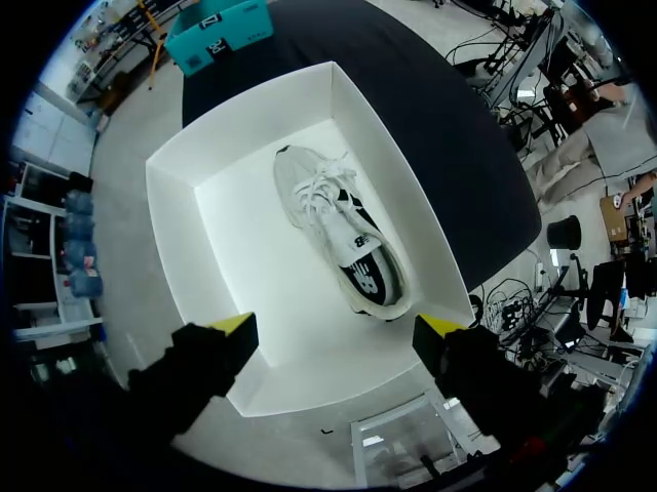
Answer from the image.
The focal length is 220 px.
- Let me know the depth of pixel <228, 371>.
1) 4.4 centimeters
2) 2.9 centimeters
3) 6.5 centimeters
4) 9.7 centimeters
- 3) 6.5 centimeters
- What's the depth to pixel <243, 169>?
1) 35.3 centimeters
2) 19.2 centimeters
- 1) 35.3 centimeters
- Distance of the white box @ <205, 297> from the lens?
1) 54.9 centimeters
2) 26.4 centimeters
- 2) 26.4 centimeters
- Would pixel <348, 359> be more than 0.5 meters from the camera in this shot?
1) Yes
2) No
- 2) No
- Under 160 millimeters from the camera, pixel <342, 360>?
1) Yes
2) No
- 2) No
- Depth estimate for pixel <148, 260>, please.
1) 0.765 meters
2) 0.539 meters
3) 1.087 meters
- 3) 1.087 meters
